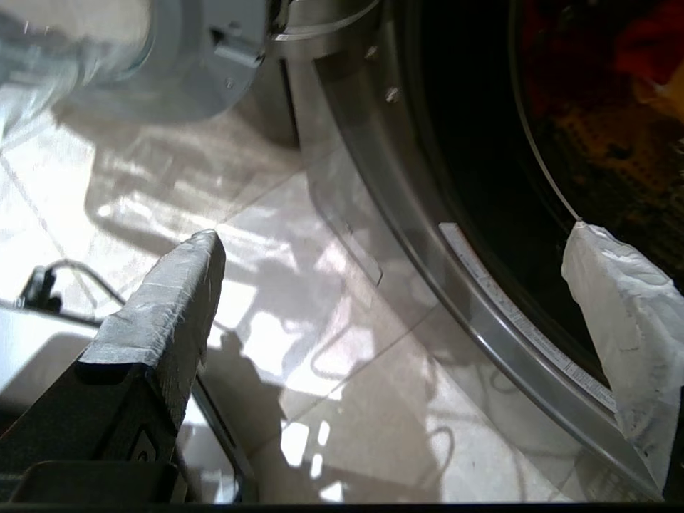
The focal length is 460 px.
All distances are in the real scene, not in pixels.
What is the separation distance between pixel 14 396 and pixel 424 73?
50.7cm

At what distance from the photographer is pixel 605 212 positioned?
52.3 cm

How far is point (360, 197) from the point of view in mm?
494

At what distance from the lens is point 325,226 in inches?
31.50

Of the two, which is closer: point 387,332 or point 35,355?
point 35,355

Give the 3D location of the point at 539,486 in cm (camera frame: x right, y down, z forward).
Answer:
(31.2, 36.5, 71.2)

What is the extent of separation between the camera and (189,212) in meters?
0.806

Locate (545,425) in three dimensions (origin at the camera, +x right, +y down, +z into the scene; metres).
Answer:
(0.321, 0.267, 0.712)

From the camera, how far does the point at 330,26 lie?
29.0cm

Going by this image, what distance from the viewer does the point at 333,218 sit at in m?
0.691

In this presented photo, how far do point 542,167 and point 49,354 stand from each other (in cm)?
53.5

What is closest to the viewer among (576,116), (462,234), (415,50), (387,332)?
(415,50)

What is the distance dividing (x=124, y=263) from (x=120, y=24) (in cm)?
56.8

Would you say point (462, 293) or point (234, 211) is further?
point (234, 211)

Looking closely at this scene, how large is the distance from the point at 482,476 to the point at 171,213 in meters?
0.671

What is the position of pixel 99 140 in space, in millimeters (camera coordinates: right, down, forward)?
(-434, -209, 837)

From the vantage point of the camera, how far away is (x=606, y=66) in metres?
0.564

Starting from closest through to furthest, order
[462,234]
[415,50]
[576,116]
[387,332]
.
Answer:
1. [415,50]
2. [462,234]
3. [576,116]
4. [387,332]

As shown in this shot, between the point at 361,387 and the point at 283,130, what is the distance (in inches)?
17.38

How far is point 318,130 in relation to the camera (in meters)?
0.475

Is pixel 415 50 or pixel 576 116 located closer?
pixel 415 50

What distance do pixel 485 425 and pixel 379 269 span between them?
0.323 meters

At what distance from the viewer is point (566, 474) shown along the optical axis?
0.711 m
